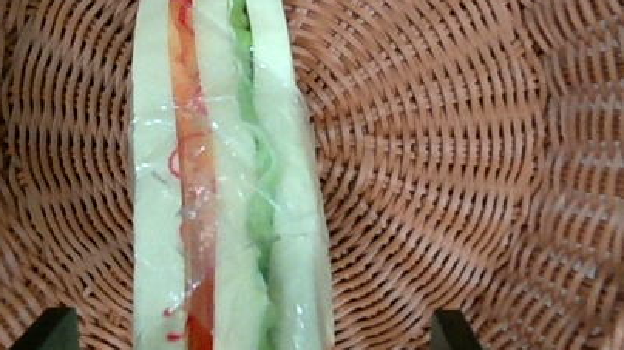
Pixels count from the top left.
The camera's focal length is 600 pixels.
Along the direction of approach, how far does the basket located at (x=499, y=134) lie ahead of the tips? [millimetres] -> 75 millimetres
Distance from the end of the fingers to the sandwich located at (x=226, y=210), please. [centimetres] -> 3.4 centimetres
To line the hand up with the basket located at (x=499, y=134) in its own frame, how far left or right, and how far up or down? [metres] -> right: 0.088 metres / up: 0.037 metres
